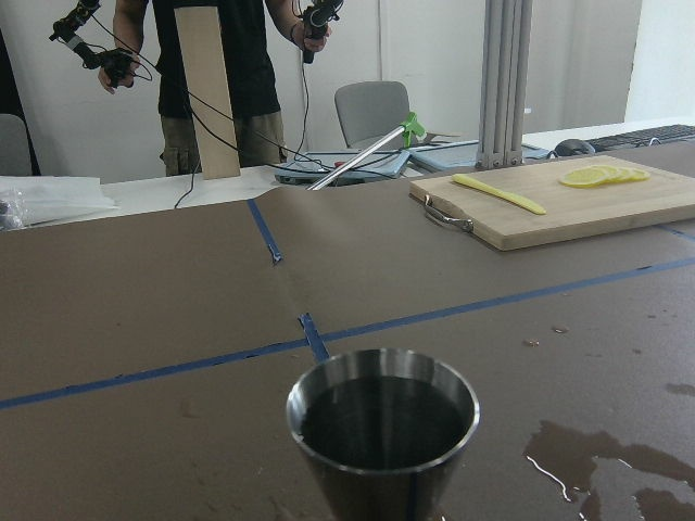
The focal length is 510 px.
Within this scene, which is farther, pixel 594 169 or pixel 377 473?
pixel 594 169

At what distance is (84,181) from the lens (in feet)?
3.624

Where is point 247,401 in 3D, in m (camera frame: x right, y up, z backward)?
(-0.063, -0.086, -0.314)

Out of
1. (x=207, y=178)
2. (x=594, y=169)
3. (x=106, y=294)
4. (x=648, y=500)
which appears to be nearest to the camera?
(x=648, y=500)

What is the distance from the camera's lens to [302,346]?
0.367 meters

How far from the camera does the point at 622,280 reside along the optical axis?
432mm

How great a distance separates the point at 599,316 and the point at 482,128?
472mm

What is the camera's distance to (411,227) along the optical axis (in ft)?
1.910

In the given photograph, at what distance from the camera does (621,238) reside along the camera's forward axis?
0.516 meters

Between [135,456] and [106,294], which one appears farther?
[106,294]

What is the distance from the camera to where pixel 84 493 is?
25.4 centimetres

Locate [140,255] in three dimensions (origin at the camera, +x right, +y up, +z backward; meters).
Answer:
(-0.225, 0.009, -0.548)

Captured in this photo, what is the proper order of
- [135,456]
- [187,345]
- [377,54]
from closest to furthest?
[135,456] < [187,345] < [377,54]

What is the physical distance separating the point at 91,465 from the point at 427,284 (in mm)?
285

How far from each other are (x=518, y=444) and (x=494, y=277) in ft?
0.670

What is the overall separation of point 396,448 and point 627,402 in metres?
0.211

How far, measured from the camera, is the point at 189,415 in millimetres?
305

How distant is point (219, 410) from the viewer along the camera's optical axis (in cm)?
30.7

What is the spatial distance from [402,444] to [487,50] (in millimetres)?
710

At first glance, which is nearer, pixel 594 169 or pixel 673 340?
pixel 673 340

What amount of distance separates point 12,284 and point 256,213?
0.929ft

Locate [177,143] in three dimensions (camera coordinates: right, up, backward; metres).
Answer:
(-0.534, 0.375, -1.581)

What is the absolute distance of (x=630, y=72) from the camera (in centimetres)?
235.4
